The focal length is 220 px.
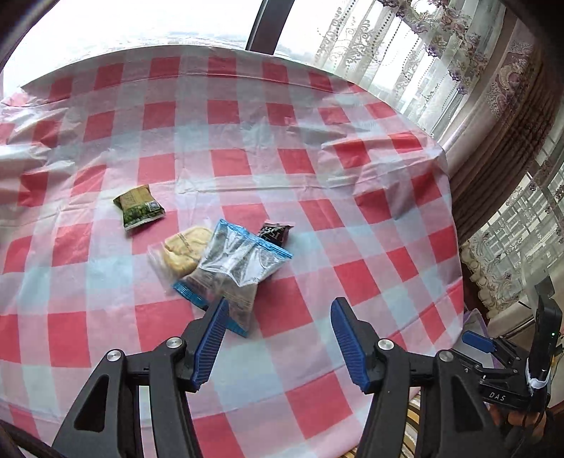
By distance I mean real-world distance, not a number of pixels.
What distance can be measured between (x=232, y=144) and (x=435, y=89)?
86.5cm

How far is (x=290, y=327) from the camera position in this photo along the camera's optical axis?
0.198 meters

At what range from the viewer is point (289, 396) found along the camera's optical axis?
15.3 centimetres

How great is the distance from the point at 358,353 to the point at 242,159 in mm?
313

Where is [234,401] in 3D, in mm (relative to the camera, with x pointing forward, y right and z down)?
(139, -39, 143)

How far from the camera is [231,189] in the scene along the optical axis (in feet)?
0.951

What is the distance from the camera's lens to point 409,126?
1.174ft

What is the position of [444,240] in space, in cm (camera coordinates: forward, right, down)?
(31.8, 29.5, 1.5)

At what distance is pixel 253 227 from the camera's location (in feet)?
0.858

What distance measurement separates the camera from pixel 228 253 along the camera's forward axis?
190 millimetres

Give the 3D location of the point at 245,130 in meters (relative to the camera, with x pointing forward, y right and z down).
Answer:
(0.347, -0.062, -0.170)

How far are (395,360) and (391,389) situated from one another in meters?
0.015

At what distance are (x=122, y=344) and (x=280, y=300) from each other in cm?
16.2

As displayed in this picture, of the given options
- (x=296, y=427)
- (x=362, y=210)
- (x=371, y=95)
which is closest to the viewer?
(x=296, y=427)

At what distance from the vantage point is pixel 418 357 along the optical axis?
0.207 feet

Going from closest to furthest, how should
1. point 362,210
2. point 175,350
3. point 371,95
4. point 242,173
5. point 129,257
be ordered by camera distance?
point 175,350 → point 129,257 → point 242,173 → point 362,210 → point 371,95

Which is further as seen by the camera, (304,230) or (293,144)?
(293,144)

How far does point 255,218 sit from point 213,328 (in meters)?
0.195

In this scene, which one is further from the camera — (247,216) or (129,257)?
(247,216)

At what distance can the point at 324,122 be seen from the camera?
401 mm

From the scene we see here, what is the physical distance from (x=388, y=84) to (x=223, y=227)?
2.456ft

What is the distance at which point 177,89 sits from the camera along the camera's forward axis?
0.299 metres

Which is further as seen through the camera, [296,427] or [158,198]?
[158,198]
